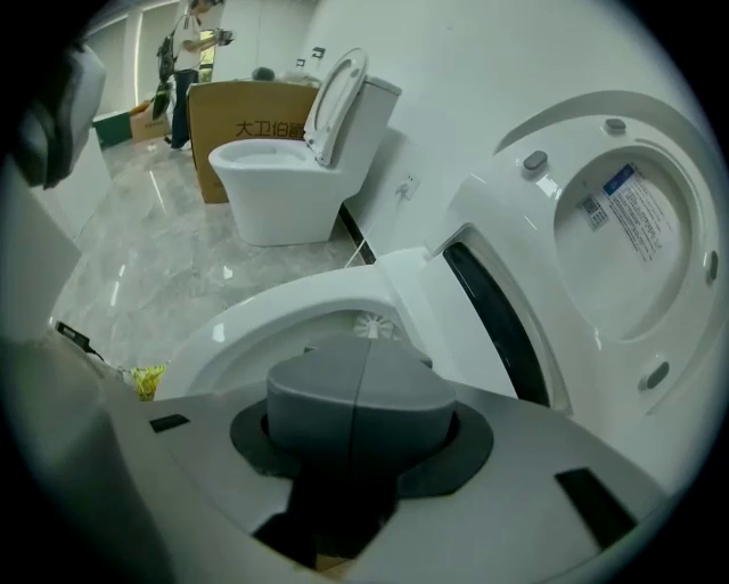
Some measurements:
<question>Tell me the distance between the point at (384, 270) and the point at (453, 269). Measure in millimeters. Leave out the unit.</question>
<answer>117</answer>
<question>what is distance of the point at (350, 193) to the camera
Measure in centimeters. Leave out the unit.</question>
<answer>64.7</answer>
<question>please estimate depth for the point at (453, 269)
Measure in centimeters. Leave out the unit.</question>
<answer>24.0</answer>
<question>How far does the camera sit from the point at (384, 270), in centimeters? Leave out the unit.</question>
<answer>30.4</answer>
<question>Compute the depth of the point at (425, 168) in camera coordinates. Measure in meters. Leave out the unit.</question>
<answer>0.481</answer>
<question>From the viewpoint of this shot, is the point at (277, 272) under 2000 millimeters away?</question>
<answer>Yes.</answer>
